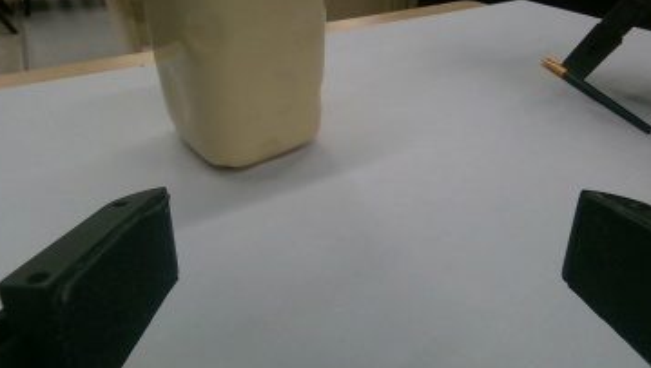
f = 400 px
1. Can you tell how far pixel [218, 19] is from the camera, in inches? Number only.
7.2
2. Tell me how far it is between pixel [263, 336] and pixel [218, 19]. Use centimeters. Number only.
14.2
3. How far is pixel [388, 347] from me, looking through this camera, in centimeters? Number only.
15.4
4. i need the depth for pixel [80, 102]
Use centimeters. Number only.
31.7
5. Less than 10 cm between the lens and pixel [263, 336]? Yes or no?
No
